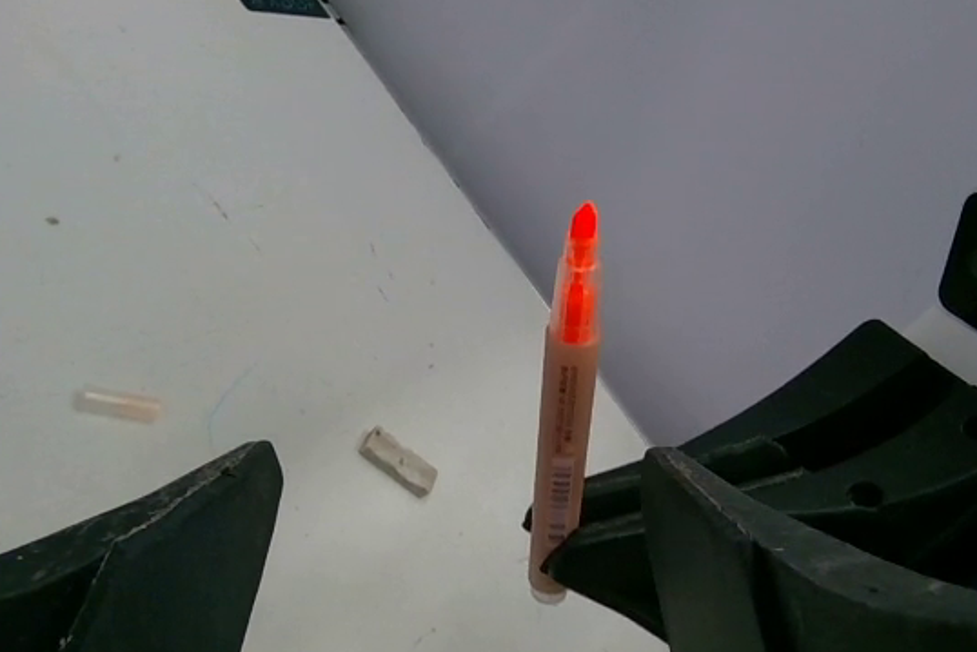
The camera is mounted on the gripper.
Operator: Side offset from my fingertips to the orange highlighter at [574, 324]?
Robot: Laterally, the orange highlighter at [574, 324] lies away from the gripper tips by 0.02 metres to the right.
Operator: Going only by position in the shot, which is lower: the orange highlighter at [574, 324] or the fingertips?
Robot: In the shot, the fingertips appear lower than the orange highlighter at [574, 324].
